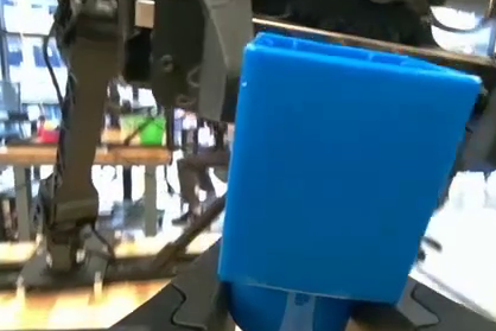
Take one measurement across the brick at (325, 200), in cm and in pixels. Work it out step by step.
Actual size ~ 3.1 cm
Endpoints: (228, 184), (430, 218)
Apparent size = sqrt((430 - 228)**2 + (218 - 184)**2) = 205 px
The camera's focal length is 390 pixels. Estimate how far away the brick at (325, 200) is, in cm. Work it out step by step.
Depth = focal length * actual size / apparent size = 390 * 3.1 / 205 = 5.9 cm
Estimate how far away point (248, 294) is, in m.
0.073
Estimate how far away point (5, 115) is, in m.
3.578
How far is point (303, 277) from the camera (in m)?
0.065
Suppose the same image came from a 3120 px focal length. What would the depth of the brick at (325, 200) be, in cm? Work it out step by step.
Depth = focal length * actual size / apparent size = 3120 * 3.1 / 205 = 47.2 cm
